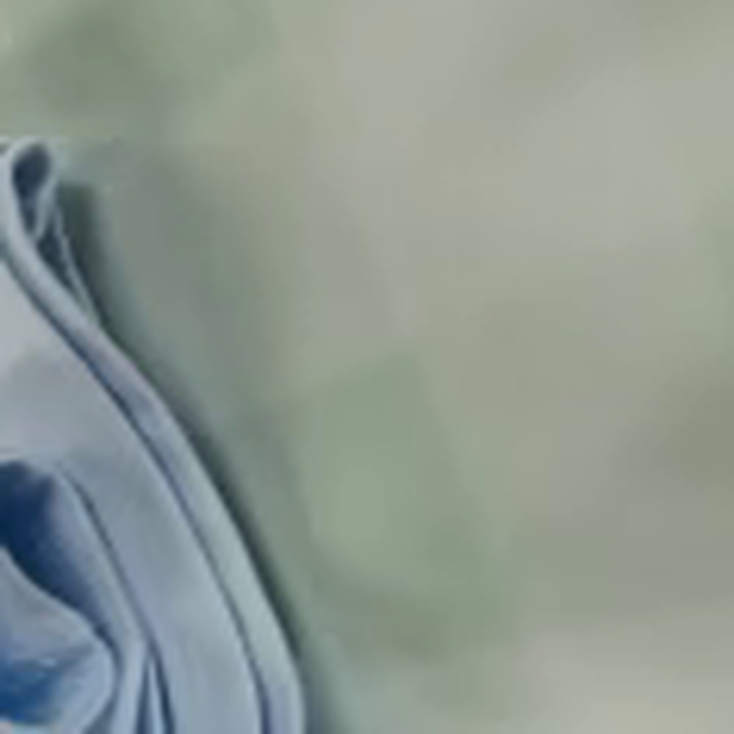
The depth of the spot at pixel (332, 245) is 19.8 centimetres.
The camera depth at the spot at pixel (202, 662) is 22.0 centimetres.
The camera sees the spot at pixel (258, 469) at a depth of 21.8 centimetres.
The spot at pixel (177, 71) lies at roughly 20.5 centimetres from the camera.
Relative to the camera, the spot at pixel (220, 631) sits at a depth of 21.9 centimetres.
